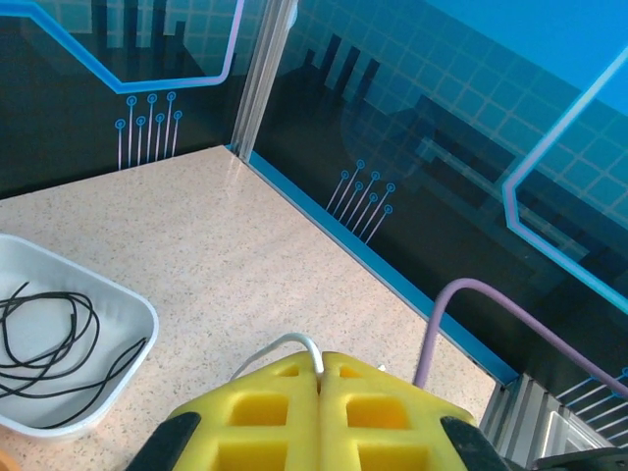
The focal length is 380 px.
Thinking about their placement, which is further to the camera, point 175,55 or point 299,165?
point 299,165

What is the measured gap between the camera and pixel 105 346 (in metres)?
0.444

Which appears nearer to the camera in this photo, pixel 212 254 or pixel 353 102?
pixel 212 254

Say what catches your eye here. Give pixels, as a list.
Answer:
- black cable (49,343)
- white cable (314,352)

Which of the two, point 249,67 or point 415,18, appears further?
point 249,67

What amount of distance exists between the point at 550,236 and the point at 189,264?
54.3 cm

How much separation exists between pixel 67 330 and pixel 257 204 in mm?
381

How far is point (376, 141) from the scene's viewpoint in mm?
684

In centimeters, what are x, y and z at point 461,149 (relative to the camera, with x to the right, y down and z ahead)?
(23.3, -13.4, 60.0)

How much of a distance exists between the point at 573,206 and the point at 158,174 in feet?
2.208

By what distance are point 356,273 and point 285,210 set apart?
0.186 m

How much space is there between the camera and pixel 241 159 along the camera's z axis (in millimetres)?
854

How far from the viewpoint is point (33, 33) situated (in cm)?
45.1

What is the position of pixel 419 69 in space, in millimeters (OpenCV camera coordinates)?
(165, -259, 593)

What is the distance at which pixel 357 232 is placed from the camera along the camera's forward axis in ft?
2.573

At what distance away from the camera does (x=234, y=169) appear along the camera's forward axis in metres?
0.784

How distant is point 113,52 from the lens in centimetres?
53.4

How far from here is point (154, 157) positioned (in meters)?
0.718
